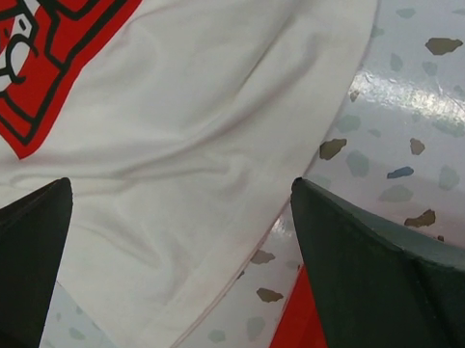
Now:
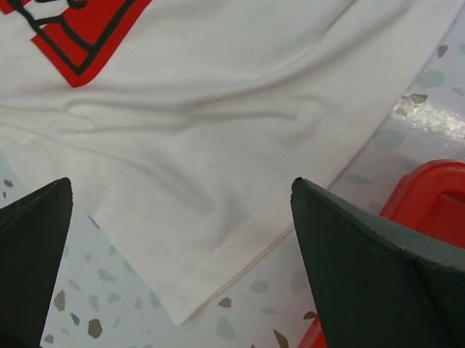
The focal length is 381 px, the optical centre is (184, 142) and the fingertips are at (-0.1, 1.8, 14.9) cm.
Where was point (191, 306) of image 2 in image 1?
out of view
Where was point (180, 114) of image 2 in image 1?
[120, 176]
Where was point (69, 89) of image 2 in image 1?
[16, 161]
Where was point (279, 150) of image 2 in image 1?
[215, 203]
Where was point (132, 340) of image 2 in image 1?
out of view
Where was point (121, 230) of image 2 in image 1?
[83, 291]
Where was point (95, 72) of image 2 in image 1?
[40, 142]
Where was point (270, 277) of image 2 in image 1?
[225, 325]
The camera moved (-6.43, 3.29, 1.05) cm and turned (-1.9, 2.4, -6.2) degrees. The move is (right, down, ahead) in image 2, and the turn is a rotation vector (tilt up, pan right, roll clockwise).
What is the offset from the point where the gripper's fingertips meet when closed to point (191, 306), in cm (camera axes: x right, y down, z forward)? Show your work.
Same point in image 1: out of view, so can't triangulate
Estimated depth: about 31.3 cm
Right of the camera = (x - centre x) * depth / focal length = (191 - 184) * 31.3 / 381 = 0.6 cm
Down from the camera = (y - centre y) * depth / focal length = (306 - 142) * 31.3 / 381 = 13.5 cm
Offset = (right, down, depth) - fingertips = (0.6, 13.5, 31.3) - (-0.1, 1.8, 14.9) = (0.7, 11.7, 16.4) cm
Between the fingers? no
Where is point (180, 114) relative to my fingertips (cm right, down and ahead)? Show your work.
Same point in image 1: (120, 176)
Lens distortion: small
With the camera's turn undone = (120, 176) rotated by (1.9, -2.4, 6.2) degrees = (101, 156)
Shift in x = 101 - 180 = -79 px
Pixels from centre = 101 - 184 = -83 px
Depth = (focal length * move right - pixels from centre * move ahead) / shift = (381 * (-6.43) - (-83) * 1.05) / (-79) = (-2449.83 - (-87.15)) / (-79) = -2362.68 / (-79) = 29.9 cm
Right of the camera = (x - centre x) * depth / focal length = (180 - 184) * 29.9 / 381 = -0.3 cm
Down from the camera = (y - centre y) * depth / focal length = (114 - 142) * 29.9 / 381 = -2.2 cm
Offset = (right, down, depth) - fingertips = (-0.3, -2.2, 29.9) - (-0.1, 1.8, 14.9) = (-0.2, -4.0, 15.0) cm
Between the fingers? no
